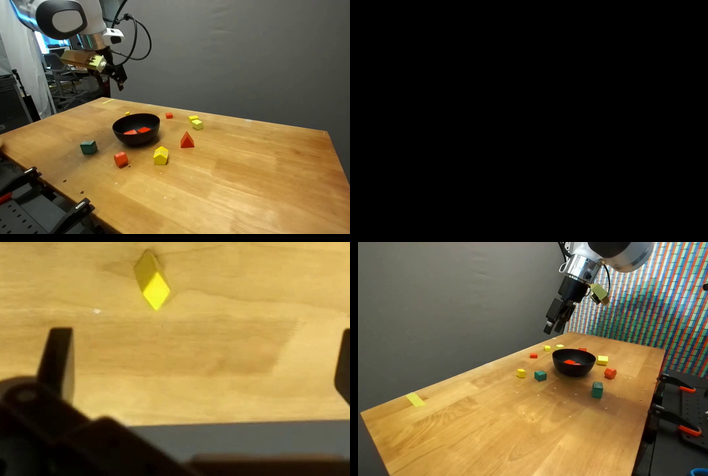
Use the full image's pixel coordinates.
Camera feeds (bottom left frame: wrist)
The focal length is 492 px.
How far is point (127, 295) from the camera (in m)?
0.373
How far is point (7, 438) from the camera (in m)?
0.110
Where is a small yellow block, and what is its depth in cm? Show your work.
Location: (153, 278)
Edges: (141, 256), (161, 306)
Size in pixels = sqrt((161 - 141)**2 + (306 - 256)**2) = 54 px
Actual size ~ 3.8 cm
Depth = focal length * actual size / size in pixels = 492 * 3.8 / 54 = 34.6 cm
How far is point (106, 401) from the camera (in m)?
0.451
